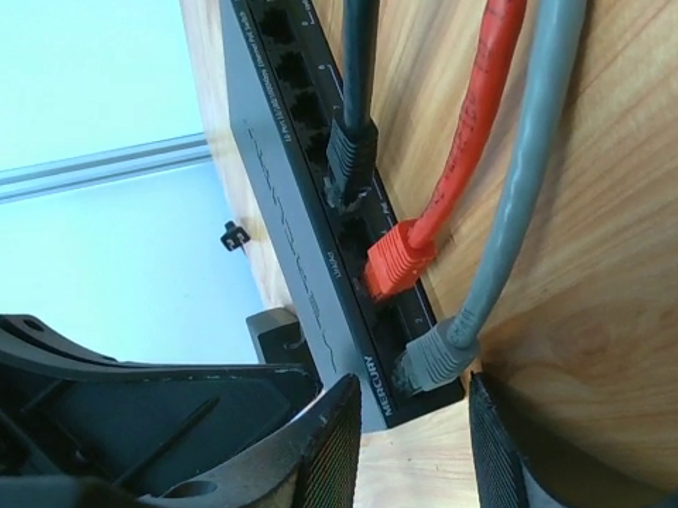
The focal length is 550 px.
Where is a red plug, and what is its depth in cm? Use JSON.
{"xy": [396, 263], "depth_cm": 13.7}
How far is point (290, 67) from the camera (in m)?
0.174
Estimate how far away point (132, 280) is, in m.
0.733
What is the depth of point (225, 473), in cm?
8.4
